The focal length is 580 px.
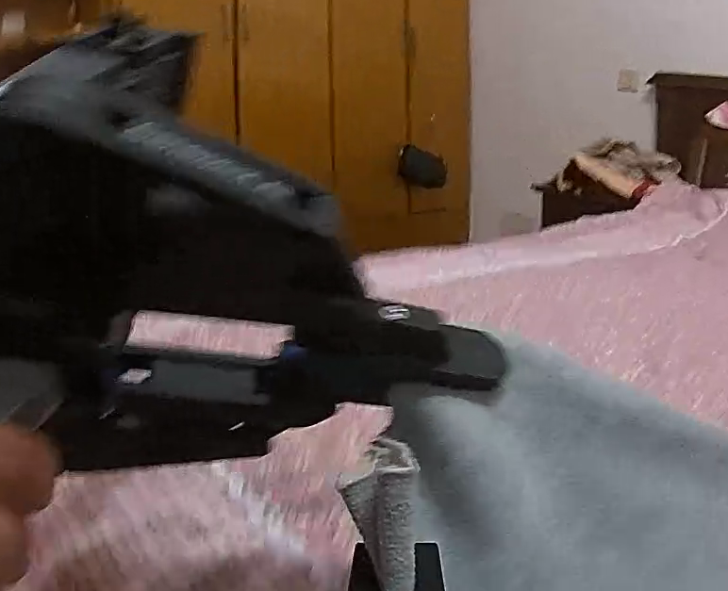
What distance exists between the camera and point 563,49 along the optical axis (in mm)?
2169

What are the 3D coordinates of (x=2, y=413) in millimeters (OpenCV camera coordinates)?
(-78, 21, 106)

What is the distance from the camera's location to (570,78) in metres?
2.174

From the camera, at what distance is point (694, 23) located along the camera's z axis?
1749mm

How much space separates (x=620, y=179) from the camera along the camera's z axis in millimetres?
1601

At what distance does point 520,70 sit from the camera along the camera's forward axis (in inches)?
91.92

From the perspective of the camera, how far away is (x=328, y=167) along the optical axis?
2131 mm

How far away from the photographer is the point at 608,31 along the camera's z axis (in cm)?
200.9

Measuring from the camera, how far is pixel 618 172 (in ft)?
5.390

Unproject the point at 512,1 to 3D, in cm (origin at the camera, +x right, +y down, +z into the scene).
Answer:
(61.7, -132.7, 229.7)

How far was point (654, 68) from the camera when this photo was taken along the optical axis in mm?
1905
